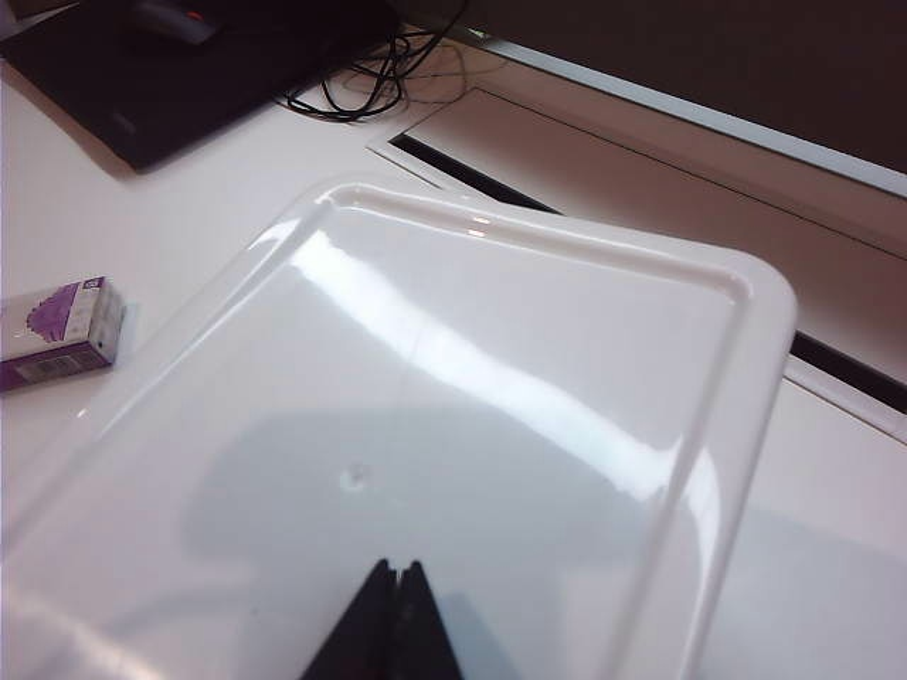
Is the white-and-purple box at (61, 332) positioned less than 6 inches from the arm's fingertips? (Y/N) N
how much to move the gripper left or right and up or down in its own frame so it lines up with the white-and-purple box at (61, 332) left 8.6 inches; down 4.1 inches
